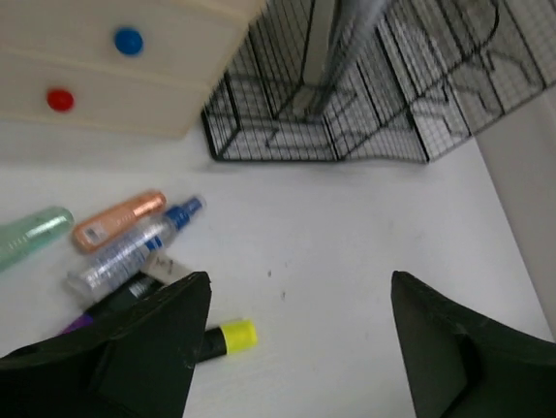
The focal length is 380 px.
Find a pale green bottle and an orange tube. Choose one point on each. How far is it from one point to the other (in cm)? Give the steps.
Pale green bottle: pixel (30, 239), depth ~ 28.5 cm
Orange tube: pixel (118, 220), depth ~ 32.4 cm
Gap in the image plane ~ 5.0 cm
Depth gap = 32.4 - 28.5 = 3.9 cm
Total distance = sqrt(gap in the image plane**2 + depth gap**2) = sqrt(5.0**2 + 3.9**2) = 6.3 cm
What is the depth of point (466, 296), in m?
0.59
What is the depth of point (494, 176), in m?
0.78
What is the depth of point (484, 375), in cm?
6.9
